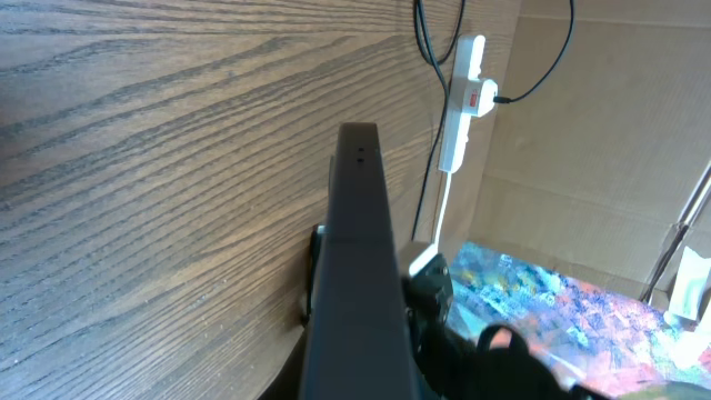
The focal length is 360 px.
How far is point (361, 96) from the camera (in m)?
0.324
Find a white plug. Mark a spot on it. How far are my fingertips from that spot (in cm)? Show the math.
Where the fingertips would meet: pixel (352, 328), depth ≈ 9.5 cm
White plug: pixel (472, 90), depth ≈ 49.9 cm
Ahead = object depth − fingertip depth = 49.9 − 9.5 = 40.4 cm
Right of the fingertips ≈ 16.2 cm
Down from the fingertips ≈ -18.7 cm
Straight-line distance = √(ahead² + right² + down²) = √(40.4² + 16.2² + (-18.7)²) = 47.4 cm
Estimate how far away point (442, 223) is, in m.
0.718
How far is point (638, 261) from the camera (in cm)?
83.3
